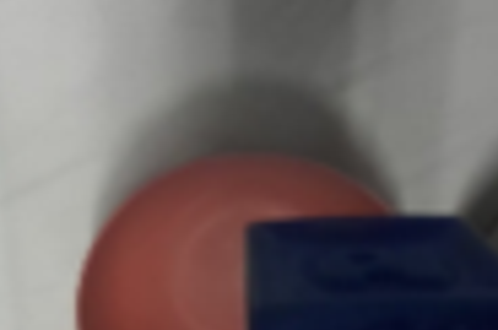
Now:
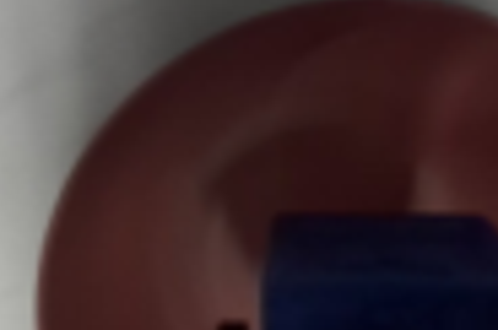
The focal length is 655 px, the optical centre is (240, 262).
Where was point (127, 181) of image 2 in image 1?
[131, 229]
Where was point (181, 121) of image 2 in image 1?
[164, 196]
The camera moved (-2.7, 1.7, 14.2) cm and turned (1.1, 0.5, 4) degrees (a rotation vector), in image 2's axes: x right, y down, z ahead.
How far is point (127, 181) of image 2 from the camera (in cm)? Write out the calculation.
In image 1: (131, 229)
Lens distortion: small
Corrected for the turn = (131, 229) rotated by (-1.1, -0.5, -4) degrees = (124, 249)
Shift in y = 249 − 181 = 68 px
Pixels from centre = 249 − 262 = -13 px
Depth = (focal length × move down − pixels from centre × move ahead) / shift = (655 × 1.7 − (-13) × 14.2) / 68 = (1113.5 − (-184.6)) / 68 = 1298.1 / 68 = 19.1 cm
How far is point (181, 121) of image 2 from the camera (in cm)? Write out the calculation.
In image 1: (164, 196)
Lens distortion: small
Corrected for the turn = (164, 196) rotated by (-1.1, -0.5, -4) degrees = (154, 214)
Shift in y = 214 − 121 = 93 px
Pixels from centre = 214 − 262 = -48 px
Depth = (focal length × move down − pixels from centre × move ahead) / shift = (655 × 1.7 − (-48) × 14.2) / 93 = (1113.5 − (-681.6)) / 93 = 1795.1 / 93 = 19.3 cm
